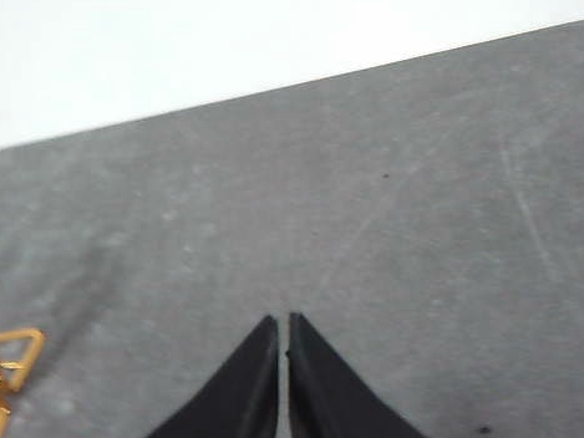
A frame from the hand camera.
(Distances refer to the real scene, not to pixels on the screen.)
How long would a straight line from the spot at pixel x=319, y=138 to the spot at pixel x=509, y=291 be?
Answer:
approximately 27.8 centimetres
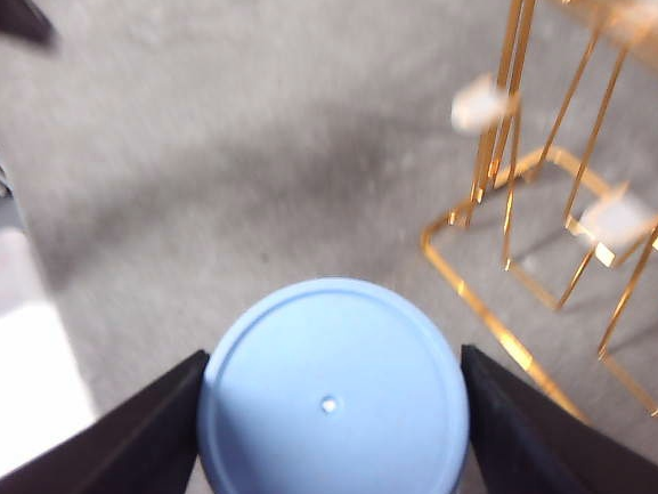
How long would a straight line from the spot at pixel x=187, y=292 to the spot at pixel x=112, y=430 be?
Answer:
approximately 30.8 centimetres
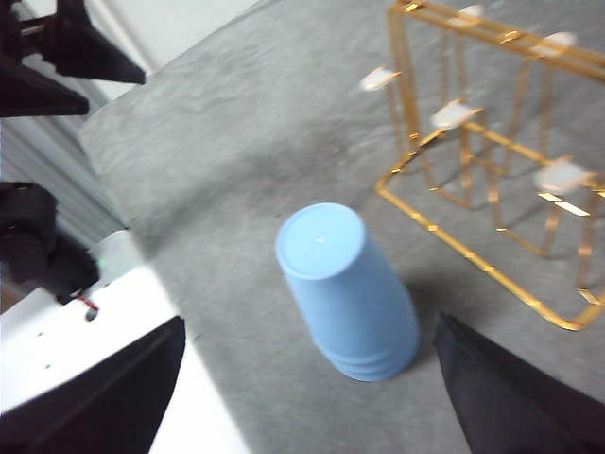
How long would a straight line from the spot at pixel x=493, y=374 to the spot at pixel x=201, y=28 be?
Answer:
approximately 88.9 centimetres
